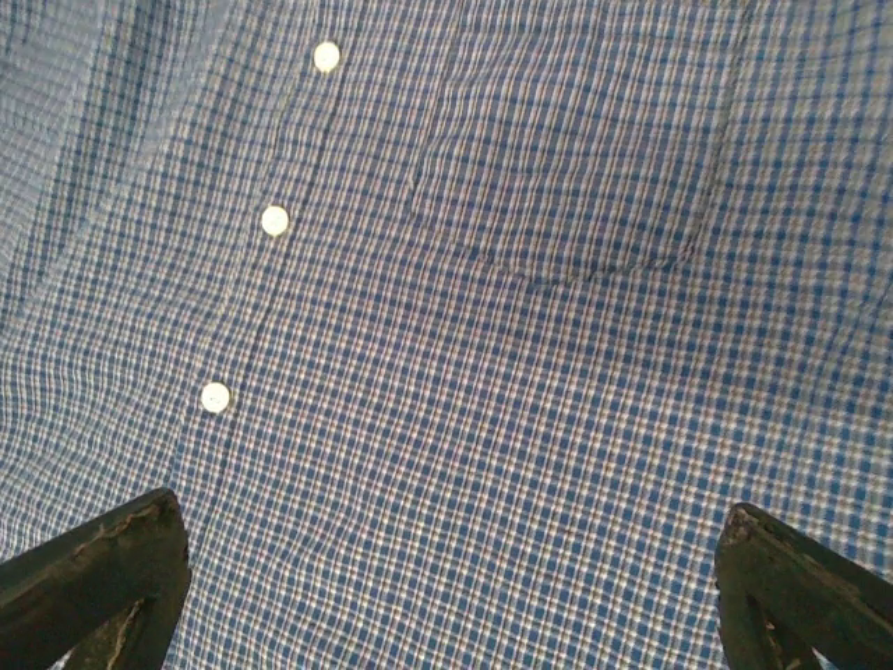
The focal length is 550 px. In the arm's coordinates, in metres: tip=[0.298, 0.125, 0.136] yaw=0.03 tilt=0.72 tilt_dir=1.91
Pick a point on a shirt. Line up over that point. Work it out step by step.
Shirt: at (522, 279)
Spot straight below the gripper: (536, 476)
Gap right in the image ≈ -0.004 m
Gap up in the image ≈ 0.077 m
Image right, in the arm's axes = (cos(yaw), sin(yaw)) = (cos(0.03), sin(0.03)) = (1.000, 0.030)
Image up, in the arm's axes = (-sin(yaw), cos(yaw)) = (-0.030, 1.000)
Move = gap right · image right + gap up · image up = -0.004 · (1.000, 0.030) + 0.077 · (-0.030, 1.000) = (-0.006, 0.077) m
Goal = tip + move = (0.298, 0.125) + (-0.006, 0.077) = (0.292, 0.202) m
Distance to move = √((-0.006)² + 0.077²) = 0.077 m
Lined up before the move (within 0.02 m)? 0.077 ≥ 0.02, so no
